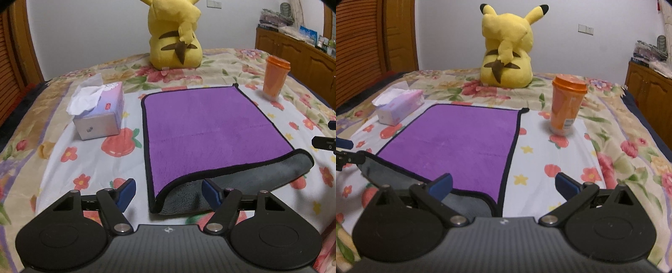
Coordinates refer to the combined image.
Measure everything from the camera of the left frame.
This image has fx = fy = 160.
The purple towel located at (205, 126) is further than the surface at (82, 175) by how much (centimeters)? 7.5
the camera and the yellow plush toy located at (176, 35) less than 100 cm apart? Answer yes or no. Yes
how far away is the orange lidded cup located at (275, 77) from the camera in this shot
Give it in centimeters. 34.1
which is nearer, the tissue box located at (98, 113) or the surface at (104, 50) tissue box located at (98, 113)
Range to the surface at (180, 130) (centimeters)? 30.1
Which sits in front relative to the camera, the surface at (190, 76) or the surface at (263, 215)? surface at (263, 215)
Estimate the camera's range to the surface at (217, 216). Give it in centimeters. 6.8
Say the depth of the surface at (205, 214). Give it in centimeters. 18.8
